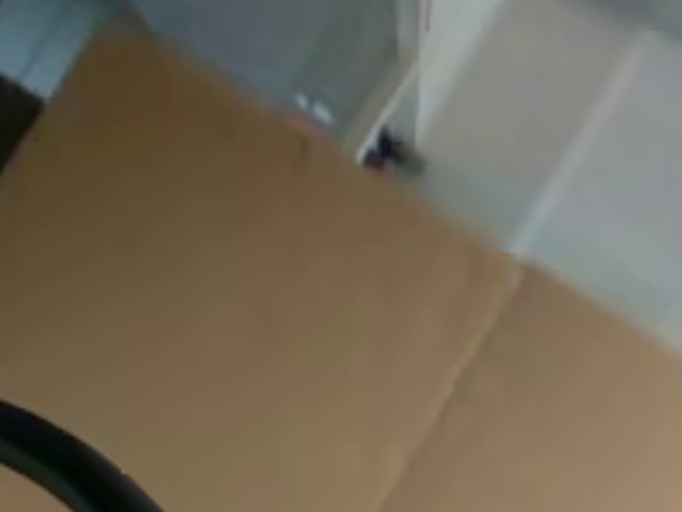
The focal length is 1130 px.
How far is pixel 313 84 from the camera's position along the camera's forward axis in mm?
3062

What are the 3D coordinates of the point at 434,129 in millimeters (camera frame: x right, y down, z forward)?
(277, -391, 3490)

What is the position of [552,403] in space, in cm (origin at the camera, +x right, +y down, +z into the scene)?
(15.9, 11.2, 88.8)

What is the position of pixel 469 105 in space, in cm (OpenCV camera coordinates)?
(38.2, -46.4, 348.6)

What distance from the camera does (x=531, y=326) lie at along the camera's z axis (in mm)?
892

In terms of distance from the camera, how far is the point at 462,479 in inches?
34.87

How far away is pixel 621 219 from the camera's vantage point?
11.373 feet

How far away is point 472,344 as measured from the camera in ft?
2.922

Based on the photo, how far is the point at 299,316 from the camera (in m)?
0.898

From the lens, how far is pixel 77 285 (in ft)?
2.974

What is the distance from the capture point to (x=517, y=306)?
894 mm

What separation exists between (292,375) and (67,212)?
0.227m

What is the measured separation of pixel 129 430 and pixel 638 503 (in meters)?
0.396

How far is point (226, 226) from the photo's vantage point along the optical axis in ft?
2.977
